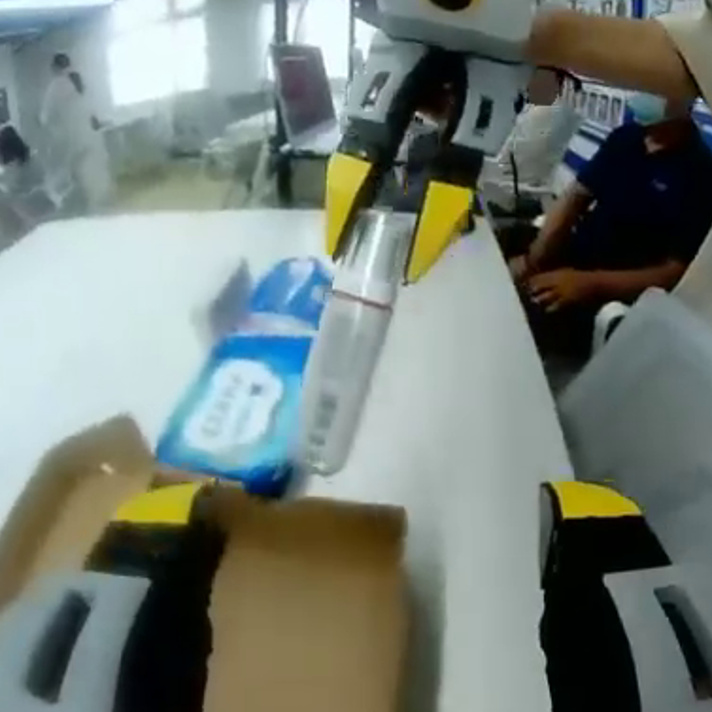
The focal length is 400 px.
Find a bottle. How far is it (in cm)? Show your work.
Position in the image: (356, 316)
Opposite edges: (310, 471), (388, 210)
Apparent span = sqrt((388 - 310)^2 + (471 - 210)^2) = 272 px
Physical span ≈ 12.3 cm
Depth = focal length * physical span / apparent span = 400 * 12.3 / 272 = 18.1 cm
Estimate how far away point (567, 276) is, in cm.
89.2
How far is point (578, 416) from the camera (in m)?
0.356
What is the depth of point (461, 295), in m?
0.534
